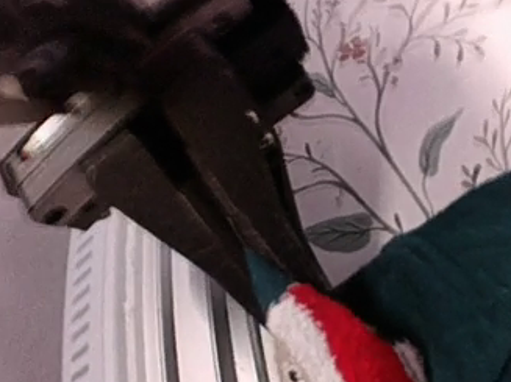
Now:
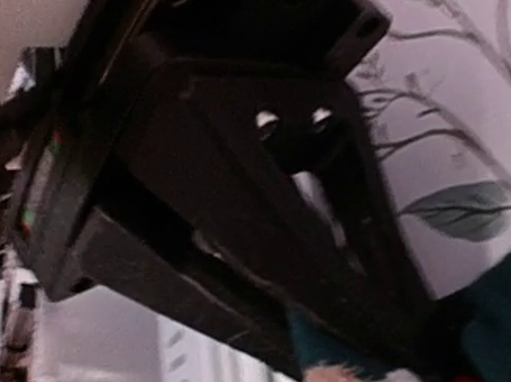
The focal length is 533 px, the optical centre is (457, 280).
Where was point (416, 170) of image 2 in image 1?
[306, 209]
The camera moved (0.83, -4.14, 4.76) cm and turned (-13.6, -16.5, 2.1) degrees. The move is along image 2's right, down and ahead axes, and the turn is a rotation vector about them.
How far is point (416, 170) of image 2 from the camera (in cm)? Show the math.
Match in image 1: (306, 209)
Lens distortion: small
Corrected for the turn = (306, 209) rotated by (13.6, 16.5, -2.1) degrees = (455, 81)
Disparity in y = 81 - 170 = -89 px
Pixels from centre = 81 - 280 = -199 px
Depth = (focal length * move down - pixels from centre * move ahead) / disparity = (533 * (-4.14) - (-199) * 4.76) / (-89) = (-2206.62 - (-947.24)) / (-89) = -1259.38 / (-89) = 14.2 cm
